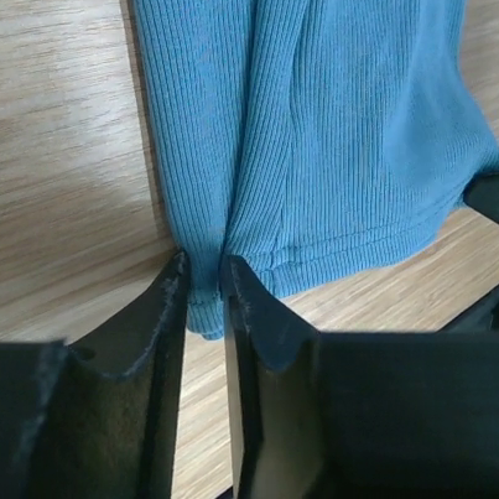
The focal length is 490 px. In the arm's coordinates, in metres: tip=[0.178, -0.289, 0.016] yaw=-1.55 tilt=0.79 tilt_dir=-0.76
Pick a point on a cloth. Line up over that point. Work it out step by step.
Cloth: pixel (322, 134)
Going straight down, the gripper lands at: (207, 264)
Error right in the picture ≈ 0.042 m
Error up in the picture ≈ 0.036 m
Picture right, in the arm's axes = (cos(yaw), sin(yaw)) = (cos(-1.55), sin(-1.55)) = (0.021, -1.000)
Picture up, in the arm's axes = (-sin(yaw), cos(yaw)) = (1.000, 0.021)
Move = error right × picture right + error up × picture up = 0.042 × (0.021, -1.000) + 0.036 × (1.000, 0.021) = (0.037, -0.041) m
New position = tip + move = (0.178, -0.289) + (0.037, -0.041) = (0.215, -0.330) m
Distance to move = √(0.037² + (-0.041)²) = 0.055 m
Lined up before the move (within 0.02 m)? 0.055 ≥ 0.02, so no
